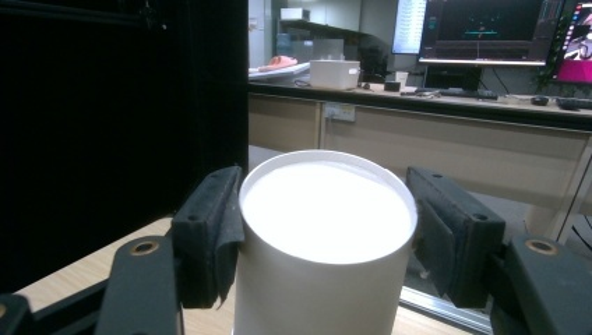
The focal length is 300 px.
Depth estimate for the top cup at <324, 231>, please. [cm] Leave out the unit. 8
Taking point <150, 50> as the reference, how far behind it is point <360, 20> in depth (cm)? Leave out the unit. 281
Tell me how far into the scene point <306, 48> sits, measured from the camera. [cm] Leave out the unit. 464
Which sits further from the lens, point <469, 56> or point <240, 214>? point <469, 56>
